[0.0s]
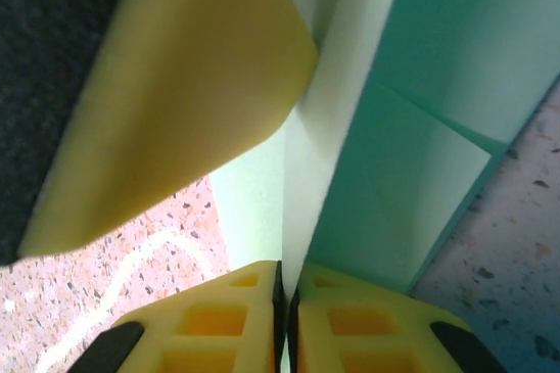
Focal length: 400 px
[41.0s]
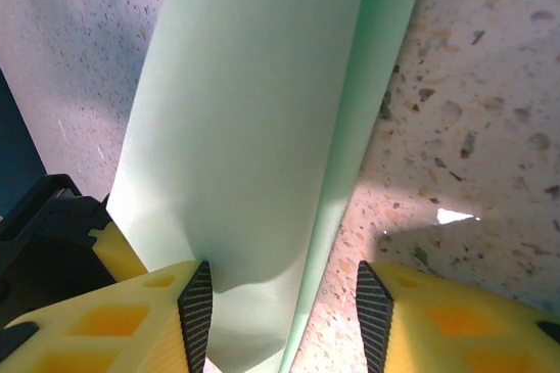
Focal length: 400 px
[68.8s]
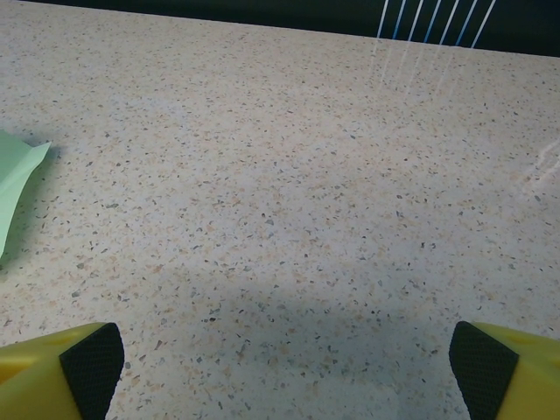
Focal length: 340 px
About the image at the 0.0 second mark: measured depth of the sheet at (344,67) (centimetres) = 7.7
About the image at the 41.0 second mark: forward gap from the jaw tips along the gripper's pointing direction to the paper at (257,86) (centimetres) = 0.7
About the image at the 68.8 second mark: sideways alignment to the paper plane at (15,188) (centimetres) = 17.4 to the left
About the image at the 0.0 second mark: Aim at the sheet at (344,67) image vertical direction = up
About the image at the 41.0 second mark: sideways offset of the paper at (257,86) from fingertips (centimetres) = 0.6 to the left
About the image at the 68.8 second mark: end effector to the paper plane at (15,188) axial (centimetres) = 13.5
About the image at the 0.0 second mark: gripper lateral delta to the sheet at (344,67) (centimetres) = 1.1 to the right
